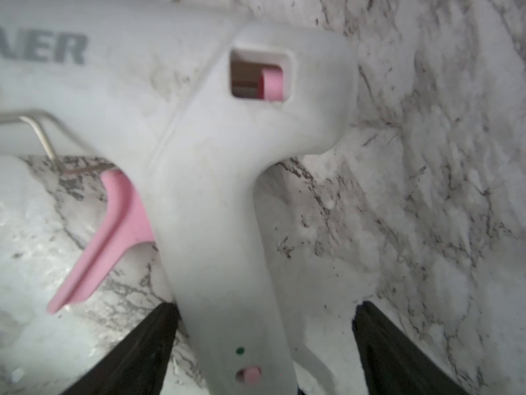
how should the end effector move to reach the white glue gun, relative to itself The end effector reaches the white glue gun with its fingertips after moving 36 millimeters left, 86 millimeters up and 0 millimeters back.
